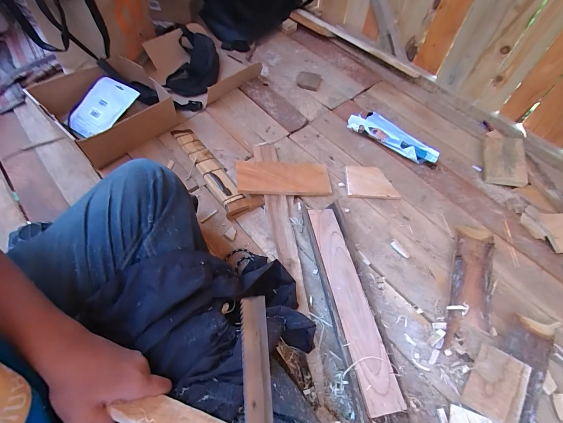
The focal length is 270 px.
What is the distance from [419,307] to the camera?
0.564m

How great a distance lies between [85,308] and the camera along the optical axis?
1.156 ft

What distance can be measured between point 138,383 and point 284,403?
0.173 metres

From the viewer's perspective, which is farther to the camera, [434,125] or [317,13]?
[317,13]

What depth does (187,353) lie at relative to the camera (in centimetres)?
34.4

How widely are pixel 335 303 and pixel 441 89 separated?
0.850 metres

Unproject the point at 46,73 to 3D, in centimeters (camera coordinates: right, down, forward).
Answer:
(-80.4, -47.3, 91.7)

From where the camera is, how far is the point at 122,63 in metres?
0.821

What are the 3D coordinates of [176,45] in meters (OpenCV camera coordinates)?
(-0.390, -0.613, 0.990)

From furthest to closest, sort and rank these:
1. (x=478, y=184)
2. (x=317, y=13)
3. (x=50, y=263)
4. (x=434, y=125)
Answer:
1. (x=317, y=13)
2. (x=434, y=125)
3. (x=478, y=184)
4. (x=50, y=263)

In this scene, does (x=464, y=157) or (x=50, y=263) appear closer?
(x=50, y=263)

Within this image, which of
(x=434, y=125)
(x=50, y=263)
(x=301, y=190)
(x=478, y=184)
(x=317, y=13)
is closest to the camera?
(x=50, y=263)

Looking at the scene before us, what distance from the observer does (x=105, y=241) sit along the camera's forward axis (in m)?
0.373

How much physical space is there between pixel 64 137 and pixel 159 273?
0.651 m

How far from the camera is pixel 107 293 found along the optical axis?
36.4 centimetres

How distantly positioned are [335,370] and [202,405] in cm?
26.7

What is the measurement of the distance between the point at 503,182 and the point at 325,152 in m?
0.492

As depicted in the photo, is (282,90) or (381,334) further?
(282,90)

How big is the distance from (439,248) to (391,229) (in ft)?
0.381

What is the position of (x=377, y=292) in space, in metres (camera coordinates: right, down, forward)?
(0.206, 0.174, 0.574)

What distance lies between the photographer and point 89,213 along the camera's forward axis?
385 millimetres

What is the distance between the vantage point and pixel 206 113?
83.9 cm

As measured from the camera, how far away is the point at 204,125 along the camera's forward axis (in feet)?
2.708
